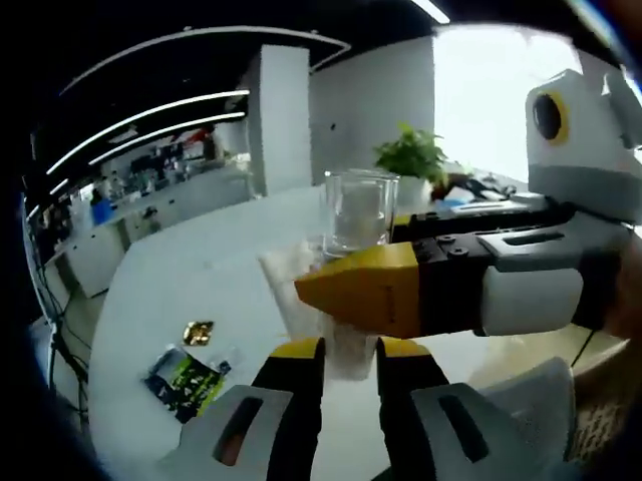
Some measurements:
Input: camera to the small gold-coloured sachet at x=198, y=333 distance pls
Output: Somewhere near 12.3 inches.
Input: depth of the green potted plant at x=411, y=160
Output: I'd say 32.6 inches.
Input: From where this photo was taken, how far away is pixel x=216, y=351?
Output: It's about 11.2 inches away.
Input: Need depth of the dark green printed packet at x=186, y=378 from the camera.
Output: Roughly 8.7 inches from the viewpoint.
